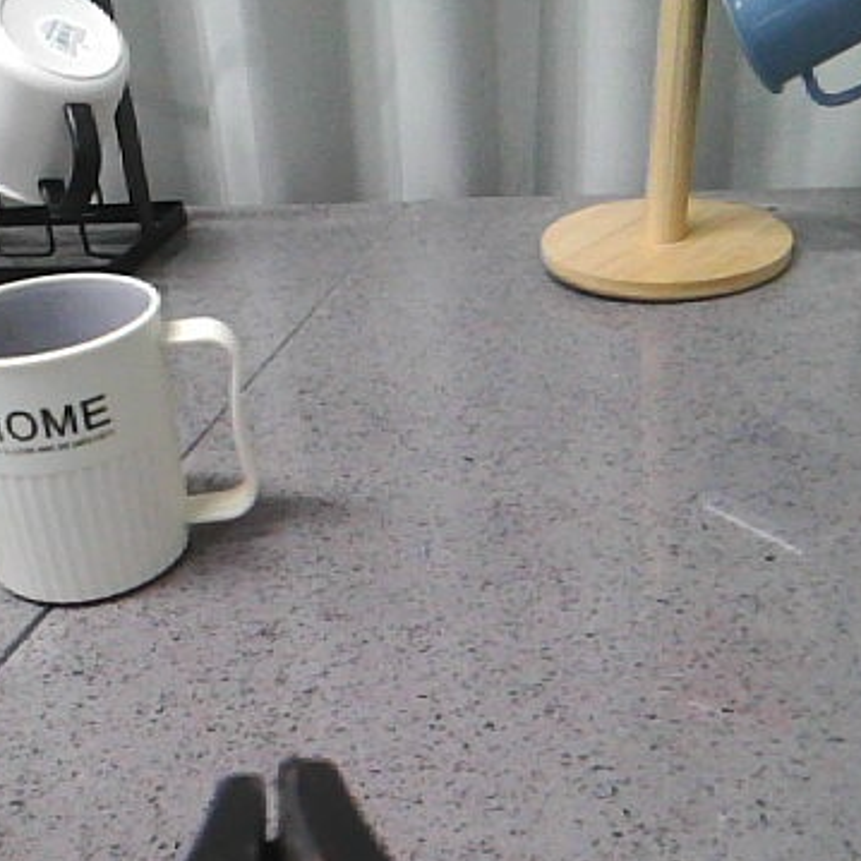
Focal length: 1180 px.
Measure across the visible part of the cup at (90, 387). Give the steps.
Real size ≈ 11.6 cm
Edge pixels: (54, 277), (154, 580)
Apparent size = √((154 - 54)² + (580 - 277)²) = 319 px
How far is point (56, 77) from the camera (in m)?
0.621
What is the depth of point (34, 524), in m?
0.405
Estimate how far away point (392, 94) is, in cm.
76.5
